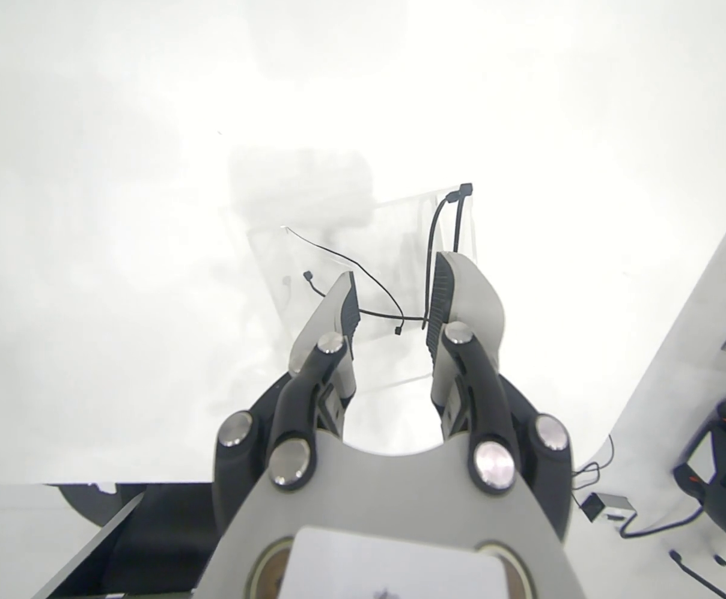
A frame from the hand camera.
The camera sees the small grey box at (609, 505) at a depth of 137 cm.
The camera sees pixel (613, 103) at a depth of 13 cm.
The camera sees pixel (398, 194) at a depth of 15 cm.
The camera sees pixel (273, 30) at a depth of 11 cm.
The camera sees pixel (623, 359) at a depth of 20 cm.
